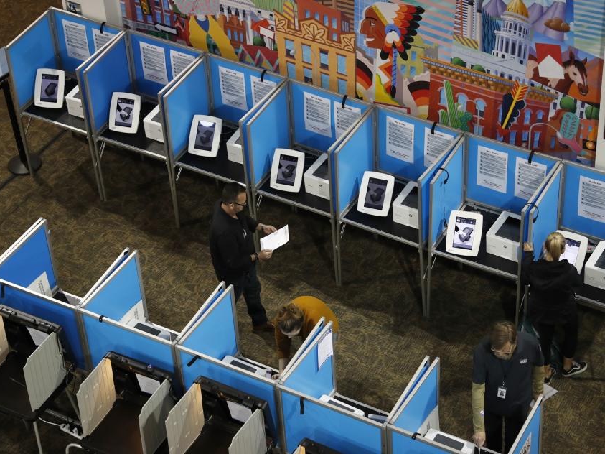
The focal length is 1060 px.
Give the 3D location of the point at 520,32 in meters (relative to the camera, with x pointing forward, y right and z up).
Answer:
(7.08, 1.46, 1.30)

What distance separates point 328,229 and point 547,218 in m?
1.97

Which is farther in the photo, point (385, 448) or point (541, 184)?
point (541, 184)

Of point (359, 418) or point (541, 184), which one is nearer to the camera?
point (359, 418)

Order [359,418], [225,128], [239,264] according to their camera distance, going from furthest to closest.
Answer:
[225,128] > [239,264] > [359,418]

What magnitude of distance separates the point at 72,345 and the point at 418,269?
281cm

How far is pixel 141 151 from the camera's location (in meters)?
8.52

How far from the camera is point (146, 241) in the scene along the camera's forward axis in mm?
8558

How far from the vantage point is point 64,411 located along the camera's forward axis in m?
7.22

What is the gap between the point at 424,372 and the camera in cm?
585

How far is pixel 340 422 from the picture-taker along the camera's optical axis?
569 cm

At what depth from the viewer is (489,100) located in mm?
7525

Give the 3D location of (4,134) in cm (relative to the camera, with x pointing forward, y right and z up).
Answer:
(974, -272, 84)

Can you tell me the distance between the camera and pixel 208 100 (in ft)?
28.5

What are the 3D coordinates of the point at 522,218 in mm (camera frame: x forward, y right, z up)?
(6917, 1439, 54)

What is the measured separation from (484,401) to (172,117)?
357cm

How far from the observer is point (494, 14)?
7107 mm

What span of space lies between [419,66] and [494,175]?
96 cm

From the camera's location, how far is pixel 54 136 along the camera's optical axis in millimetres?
9721

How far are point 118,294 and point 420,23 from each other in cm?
285

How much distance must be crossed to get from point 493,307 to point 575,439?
51.1 inches

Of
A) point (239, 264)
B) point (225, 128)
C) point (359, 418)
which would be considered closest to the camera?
point (359, 418)

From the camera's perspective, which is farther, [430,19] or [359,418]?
[430,19]
